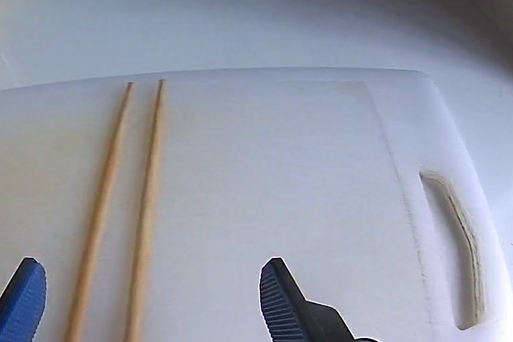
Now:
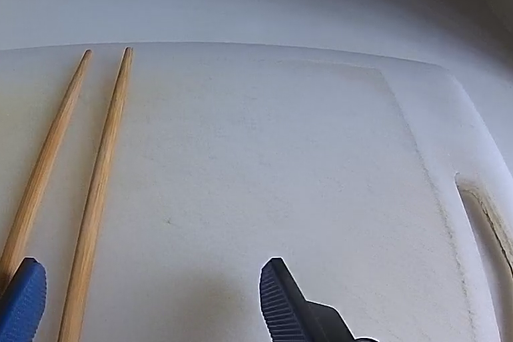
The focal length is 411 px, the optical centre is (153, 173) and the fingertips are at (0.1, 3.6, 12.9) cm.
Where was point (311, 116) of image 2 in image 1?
[306, 129]
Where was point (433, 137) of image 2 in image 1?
[405, 142]
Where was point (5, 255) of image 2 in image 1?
[82, 268]
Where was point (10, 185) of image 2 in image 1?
[82, 202]
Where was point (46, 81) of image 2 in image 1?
[99, 110]
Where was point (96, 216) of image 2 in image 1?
[149, 223]
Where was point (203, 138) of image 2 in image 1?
[224, 153]
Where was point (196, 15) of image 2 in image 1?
[214, 39]
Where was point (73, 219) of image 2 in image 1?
[131, 232]
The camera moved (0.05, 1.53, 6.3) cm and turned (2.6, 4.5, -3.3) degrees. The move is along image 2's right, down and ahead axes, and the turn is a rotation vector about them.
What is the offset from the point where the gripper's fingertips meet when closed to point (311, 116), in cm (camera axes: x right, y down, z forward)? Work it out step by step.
Same point in image 1: (306, 129)
Lens distortion: small
With the camera's turn undone = (306, 129) rotated by (-2.6, -4.5, 3.3) degrees = (271, 156)
Shift in x = 271 - 311 = -40 px
Pixels from centre = 271 - 153 = 118 px
Depth = (focal length * move right - pixels from centre * move ahead) / shift = (411 * 0.05 - 118 * 6.3) / (-40) = (20.55 - 743.4) / (-40) = -722.85 / (-40) = 18.1 cm
Right of the camera: about 7.4 cm
Down from the camera: about -2.7 cm
From the fingertips = (right, down, depth) - fingertips = (7.4, -2.7, 18.1) - (0.1, 3.6, 12.9) = (7.3, -6.3, 5.2) cm
Between the fingers? no
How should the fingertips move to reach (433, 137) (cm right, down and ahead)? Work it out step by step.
Same point in image 1: (405, 142)
Lens distortion: too large to triangulate
Estimated depth: about 16.8 cm
Right of the camera: about 13.8 cm
Down from the camera: about -1.8 cm
From the fingertips = (right, down, depth) - fingertips = (13.8, -1.8, 16.8) - (0.1, 3.6, 12.9) = (13.7, -5.4, 3.9) cm
Between the fingers? no
